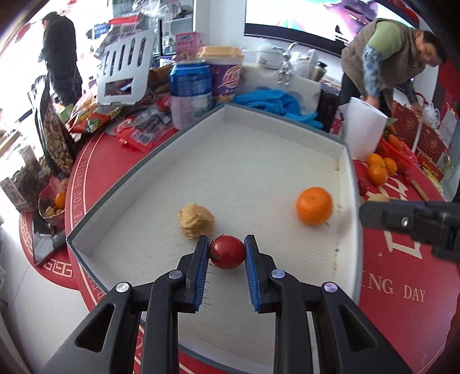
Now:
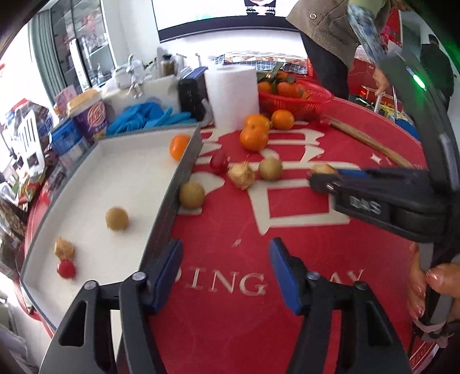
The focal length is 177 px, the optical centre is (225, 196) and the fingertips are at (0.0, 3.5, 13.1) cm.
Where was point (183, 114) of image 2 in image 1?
[318, 122]
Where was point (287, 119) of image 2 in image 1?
[393, 168]
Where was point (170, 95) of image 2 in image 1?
[313, 100]
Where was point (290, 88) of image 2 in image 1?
[397, 142]
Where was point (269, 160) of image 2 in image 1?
[386, 197]
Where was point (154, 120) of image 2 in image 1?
[294, 114]
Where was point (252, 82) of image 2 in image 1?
[381, 128]
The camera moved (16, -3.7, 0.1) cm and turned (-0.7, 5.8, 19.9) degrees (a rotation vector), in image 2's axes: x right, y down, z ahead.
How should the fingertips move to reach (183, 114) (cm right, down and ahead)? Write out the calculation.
Match in image 1: (318, 122)
Lens distortion: too large to triangulate
Estimated depth ~ 28.0 cm
Right of the camera ~ -7.4 cm
Down from the camera ~ -14.4 cm
Offset = (right, down, depth) - fingertips = (-7.4, -14.4, 28.0) - (0.0, 3.5, 13.1) = (-7.4, -17.9, 14.9) cm
Would closing now pinch that exact spot? no
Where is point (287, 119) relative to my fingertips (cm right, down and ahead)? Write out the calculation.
Match in image 1: (393, 168)
Lens distortion: too large to triangulate
Estimated depth ~ 24.2 cm
Right of the camera ~ 9.6 cm
Down from the camera ~ -11.8 cm
Offset = (right, down, depth) - fingertips = (9.6, -11.8, 24.2) - (0.0, 3.5, 13.1) = (9.6, -15.3, 11.1) cm
Would closing now pinch that exact spot? no
